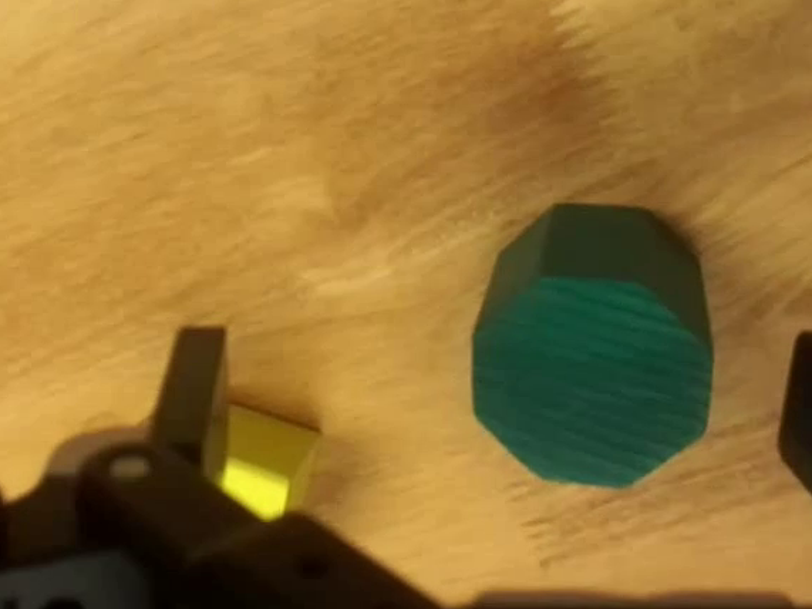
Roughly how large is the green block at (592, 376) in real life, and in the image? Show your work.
Physical size ≈ 5.1 cm
Opposite edges: (592, 205), (592, 485)
Size in the image = 485 − 205 = 280 px
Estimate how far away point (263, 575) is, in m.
0.090
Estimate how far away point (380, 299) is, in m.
0.217
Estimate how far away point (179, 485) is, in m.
0.112
